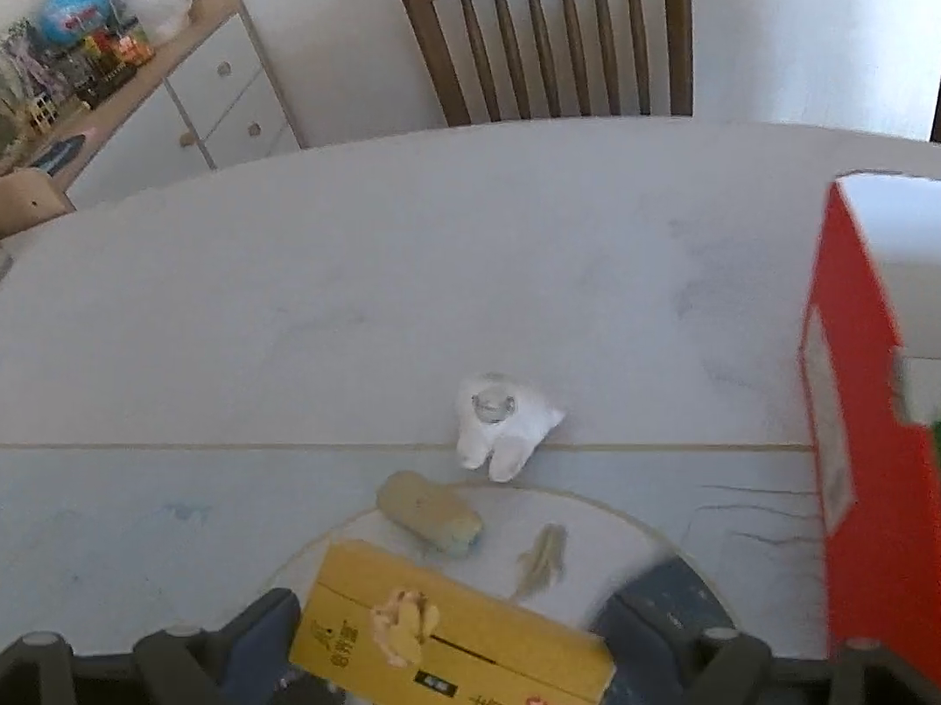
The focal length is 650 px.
Suppose a camera move to centre the red box seen at x=883, y=519 is too large. Which side of centre will the red box seen at x=883, y=519 end up on, left or right?
1: left
2: right
=> 1
Panning which way, left or right, would carry the red box seen at x=883, y=519 out of view before it ever reaches the centre?
1: right
2: left
=> 2
